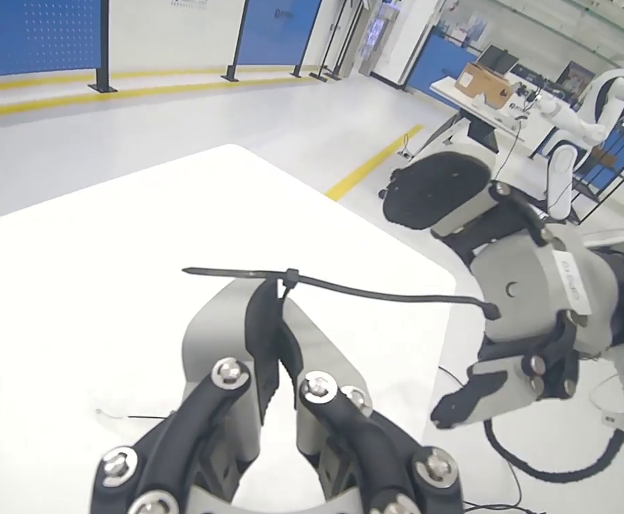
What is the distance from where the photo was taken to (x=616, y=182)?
4.302 metres

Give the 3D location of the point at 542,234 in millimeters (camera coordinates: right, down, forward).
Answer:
(116, -11, 178)

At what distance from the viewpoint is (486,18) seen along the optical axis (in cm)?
502.9

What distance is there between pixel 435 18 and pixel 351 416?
6.578 metres

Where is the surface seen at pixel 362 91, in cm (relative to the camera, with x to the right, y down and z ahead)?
(69.9, -235.8, 509.0)

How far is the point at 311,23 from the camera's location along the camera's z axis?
13.061ft

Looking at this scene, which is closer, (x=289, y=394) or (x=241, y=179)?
(x=289, y=394)

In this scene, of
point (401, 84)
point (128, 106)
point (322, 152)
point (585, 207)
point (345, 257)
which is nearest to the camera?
point (345, 257)

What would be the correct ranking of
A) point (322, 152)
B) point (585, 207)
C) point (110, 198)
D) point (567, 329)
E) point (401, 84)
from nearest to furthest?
point (567, 329) → point (110, 198) → point (322, 152) → point (585, 207) → point (401, 84)

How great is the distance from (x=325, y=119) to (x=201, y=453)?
376.0 cm

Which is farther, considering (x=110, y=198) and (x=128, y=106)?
(x=128, y=106)

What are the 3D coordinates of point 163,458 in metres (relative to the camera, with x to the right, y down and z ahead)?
(-0.031, 0.042, 0.060)

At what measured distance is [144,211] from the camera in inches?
19.60

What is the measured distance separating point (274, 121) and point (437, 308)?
274.7 cm

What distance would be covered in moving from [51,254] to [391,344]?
476mm

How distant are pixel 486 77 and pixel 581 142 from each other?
714 mm

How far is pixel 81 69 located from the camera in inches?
79.37

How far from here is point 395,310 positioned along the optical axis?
0.558 metres

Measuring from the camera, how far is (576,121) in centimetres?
201.3

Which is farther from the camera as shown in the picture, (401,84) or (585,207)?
(401,84)

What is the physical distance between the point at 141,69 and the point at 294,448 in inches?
111.52

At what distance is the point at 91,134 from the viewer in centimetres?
179.0

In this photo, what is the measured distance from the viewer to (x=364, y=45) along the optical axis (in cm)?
567.4
